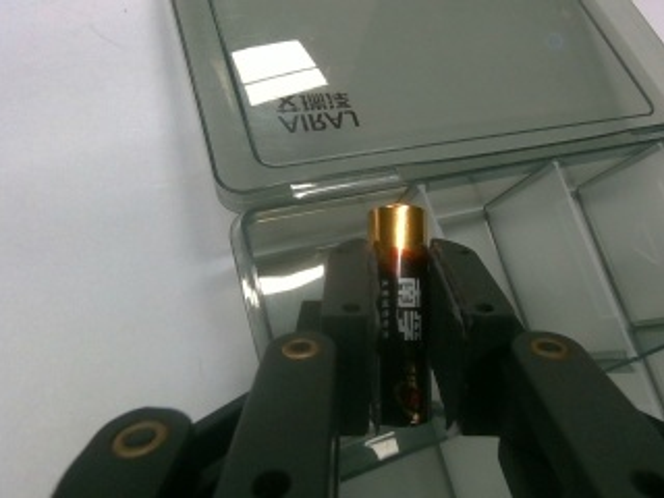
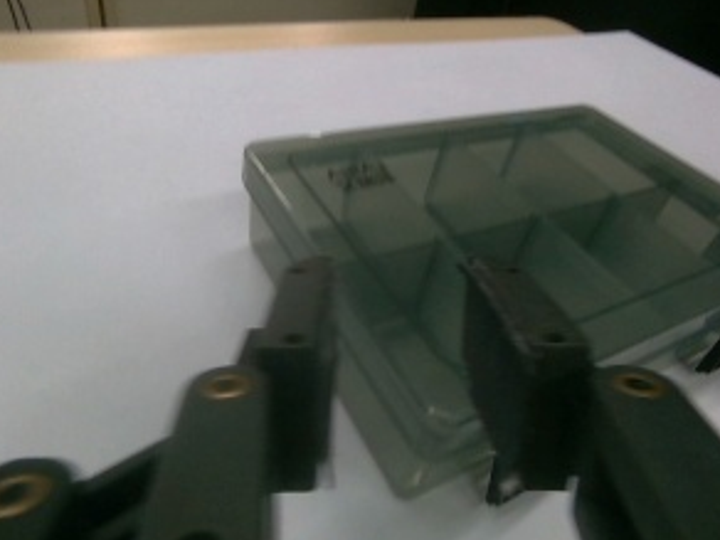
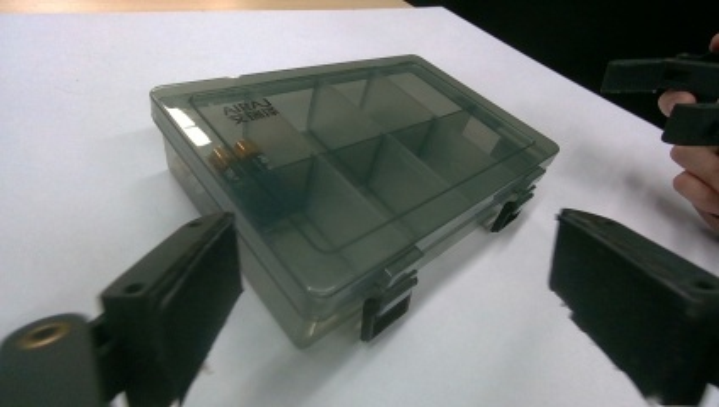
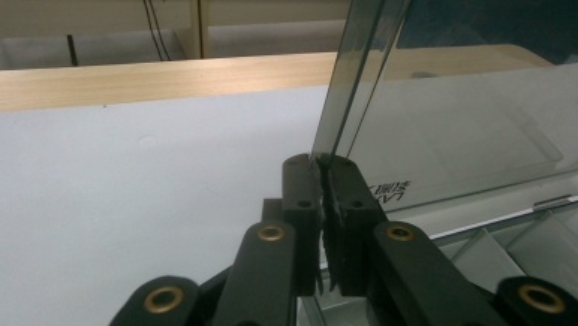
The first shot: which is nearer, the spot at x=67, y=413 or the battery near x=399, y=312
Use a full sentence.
The nearer to the camera, of the spot at x=67, y=413 and the battery near x=399, y=312, is the battery near x=399, y=312.

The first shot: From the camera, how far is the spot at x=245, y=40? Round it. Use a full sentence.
In camera coordinates, the spot at x=245, y=40 has a depth of 0.16m.

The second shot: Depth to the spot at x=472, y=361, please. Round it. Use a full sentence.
The distance from the camera to the spot at x=472, y=361 is 0.10m.

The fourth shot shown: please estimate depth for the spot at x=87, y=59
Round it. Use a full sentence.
The camera sees the spot at x=87, y=59 at a depth of 1.49m.

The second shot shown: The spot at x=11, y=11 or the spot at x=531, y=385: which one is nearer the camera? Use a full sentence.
When the spot at x=11, y=11 and the spot at x=531, y=385 are compared by distance to the camera, the closer is the spot at x=531, y=385.

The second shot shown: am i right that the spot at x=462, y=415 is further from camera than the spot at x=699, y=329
no

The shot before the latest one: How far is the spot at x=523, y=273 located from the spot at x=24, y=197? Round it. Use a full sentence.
In the real scene, the spot at x=523, y=273 and the spot at x=24, y=197 are separated by 0.26m, point to point.

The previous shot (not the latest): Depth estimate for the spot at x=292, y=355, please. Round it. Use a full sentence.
The distance between the lens and the spot at x=292, y=355 is 0.15m.

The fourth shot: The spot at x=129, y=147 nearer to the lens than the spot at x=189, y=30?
yes

